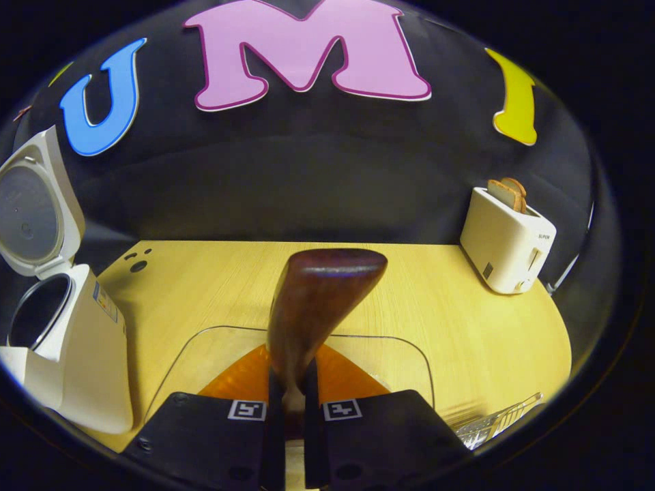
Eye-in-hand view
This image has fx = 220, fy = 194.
Prompt: The point at [450, 212] farther than the point at [127, 351] by? Reply in plain English.
Response: The gap is 23.9 cm.

Prompt: Would you say the point at [242, 311] sits under 10 cm away from the camera?
Response: Nope.

Prompt: depth check: the point at [171, 129] beyond the point at [250, 250]?
Response: Nope.

Prompt: Camera distance of the point at [109, 247]? Reply in plain English.
Response: Its depth is about 42.0 cm.

Prompt: Estimate the distance from the camera to the point at [449, 342]. Reply in plain English.
Response: 24.5 cm from the camera.

